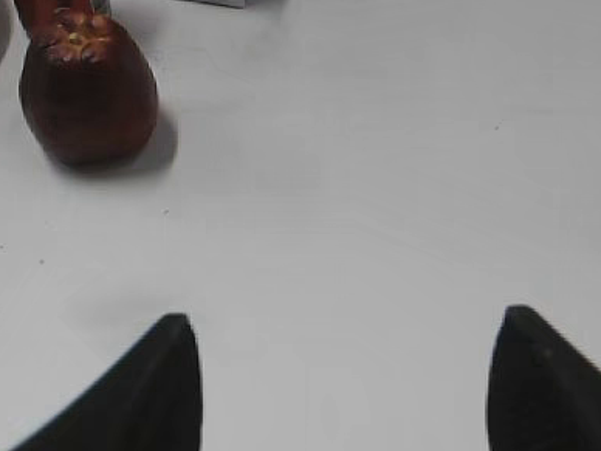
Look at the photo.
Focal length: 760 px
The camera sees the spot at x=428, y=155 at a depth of 40.4 cm.
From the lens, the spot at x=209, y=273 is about 36.5 cm away.
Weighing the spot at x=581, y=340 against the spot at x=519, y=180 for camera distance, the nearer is the spot at x=581, y=340.
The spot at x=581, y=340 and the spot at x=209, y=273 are 17.4 cm apart.
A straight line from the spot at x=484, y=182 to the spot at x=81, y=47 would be 20.6 cm long.
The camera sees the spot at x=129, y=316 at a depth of 35.5 cm.
